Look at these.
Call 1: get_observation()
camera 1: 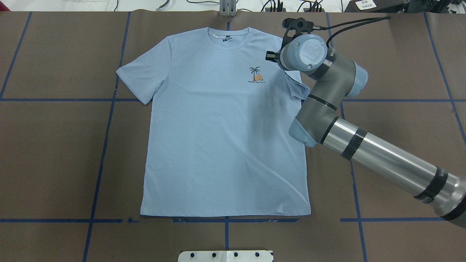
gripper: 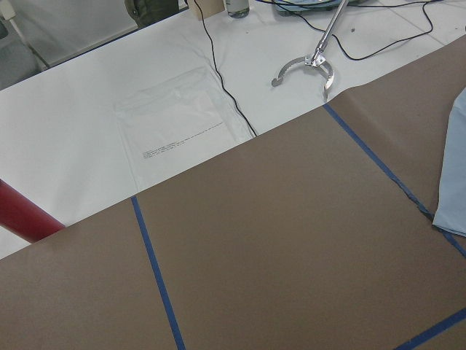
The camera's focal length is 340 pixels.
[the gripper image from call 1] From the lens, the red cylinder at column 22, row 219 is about 60 centimetres away.
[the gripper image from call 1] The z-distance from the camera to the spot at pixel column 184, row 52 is 99 centimetres.
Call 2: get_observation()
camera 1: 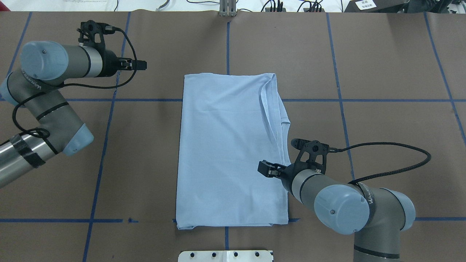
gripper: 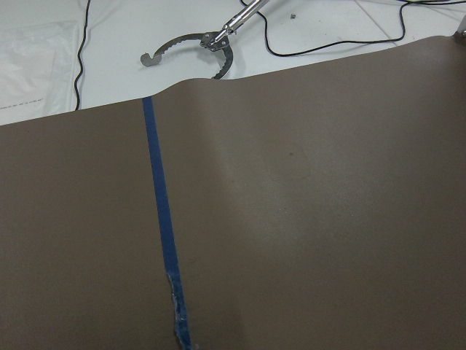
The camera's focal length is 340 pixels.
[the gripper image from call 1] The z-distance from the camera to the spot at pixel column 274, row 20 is 101 centimetres.
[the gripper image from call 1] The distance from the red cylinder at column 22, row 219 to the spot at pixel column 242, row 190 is 39 centimetres.
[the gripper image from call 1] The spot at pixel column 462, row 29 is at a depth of 85 centimetres.
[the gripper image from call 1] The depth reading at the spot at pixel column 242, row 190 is 58 centimetres.
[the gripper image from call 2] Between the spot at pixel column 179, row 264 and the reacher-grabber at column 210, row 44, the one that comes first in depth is the spot at pixel column 179, row 264.
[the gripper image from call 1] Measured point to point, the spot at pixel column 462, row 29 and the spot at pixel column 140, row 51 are 88 centimetres apart.
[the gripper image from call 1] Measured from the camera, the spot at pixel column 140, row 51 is 103 centimetres away.
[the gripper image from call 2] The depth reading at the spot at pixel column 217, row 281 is 27 centimetres.
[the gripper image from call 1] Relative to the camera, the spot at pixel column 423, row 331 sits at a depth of 42 centimetres.
